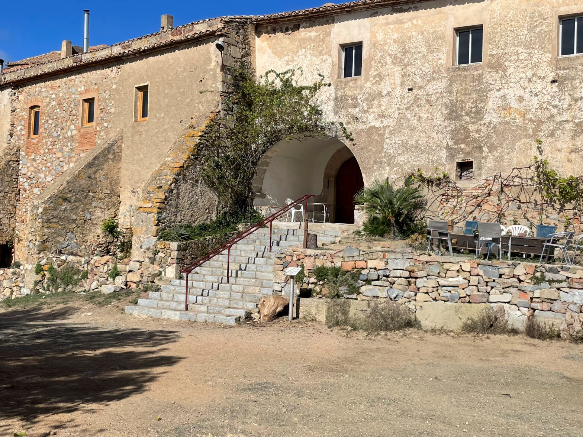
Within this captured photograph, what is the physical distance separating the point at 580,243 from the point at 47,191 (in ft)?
43.8

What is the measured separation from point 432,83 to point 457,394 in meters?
9.47

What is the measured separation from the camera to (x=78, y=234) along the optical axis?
1690cm

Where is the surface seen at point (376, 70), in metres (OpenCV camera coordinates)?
(2.16, -3.77, 15.59)

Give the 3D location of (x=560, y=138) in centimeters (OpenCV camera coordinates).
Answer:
(588, -176, 1365)

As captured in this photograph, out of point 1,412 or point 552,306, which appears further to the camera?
point 552,306

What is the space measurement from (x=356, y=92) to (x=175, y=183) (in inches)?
204

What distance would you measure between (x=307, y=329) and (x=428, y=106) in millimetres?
6917

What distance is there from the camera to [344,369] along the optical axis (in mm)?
8329

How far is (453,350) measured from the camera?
9.43 meters

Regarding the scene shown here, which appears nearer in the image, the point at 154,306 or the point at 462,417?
the point at 462,417

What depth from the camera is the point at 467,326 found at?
34.2 ft

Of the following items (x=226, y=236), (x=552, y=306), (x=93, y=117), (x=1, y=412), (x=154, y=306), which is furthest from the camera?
(x=93, y=117)

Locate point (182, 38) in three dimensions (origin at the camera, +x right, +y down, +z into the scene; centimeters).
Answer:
(-299, -493, 1662)

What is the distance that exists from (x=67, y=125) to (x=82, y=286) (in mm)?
6651

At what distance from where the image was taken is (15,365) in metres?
8.15

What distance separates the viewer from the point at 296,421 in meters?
6.12

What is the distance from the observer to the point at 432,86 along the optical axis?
14944 mm

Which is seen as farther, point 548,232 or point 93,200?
point 93,200

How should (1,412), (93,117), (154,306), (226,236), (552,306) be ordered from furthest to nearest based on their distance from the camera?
(93,117) > (226,236) > (154,306) > (552,306) > (1,412)

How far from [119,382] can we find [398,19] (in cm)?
1162

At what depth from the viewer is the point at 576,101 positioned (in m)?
13.5

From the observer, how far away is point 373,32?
1567 centimetres
